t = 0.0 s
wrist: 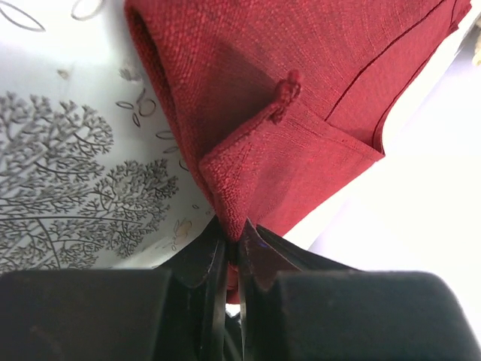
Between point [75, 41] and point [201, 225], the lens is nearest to point [75, 41].
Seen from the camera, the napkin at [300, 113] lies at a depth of 152 mm.
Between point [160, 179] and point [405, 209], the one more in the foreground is point [160, 179].
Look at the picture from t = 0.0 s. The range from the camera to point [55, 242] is 89 mm.
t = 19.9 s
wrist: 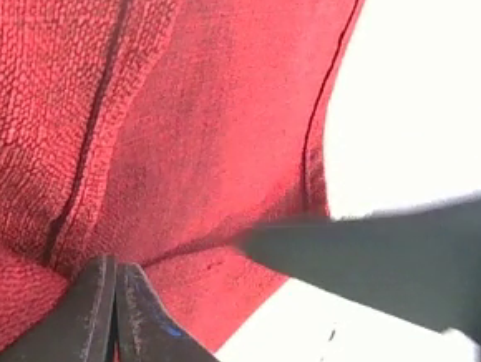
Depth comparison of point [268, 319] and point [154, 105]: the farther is point [268, 319].
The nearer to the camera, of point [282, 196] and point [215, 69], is point [215, 69].
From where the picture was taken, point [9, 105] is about 102 mm away.
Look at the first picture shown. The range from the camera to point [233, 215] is 114 mm.
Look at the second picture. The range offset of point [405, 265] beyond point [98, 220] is 32 mm.
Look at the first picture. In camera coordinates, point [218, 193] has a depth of 105 mm.
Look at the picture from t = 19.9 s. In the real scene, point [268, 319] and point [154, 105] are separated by 241 mm, point to point.
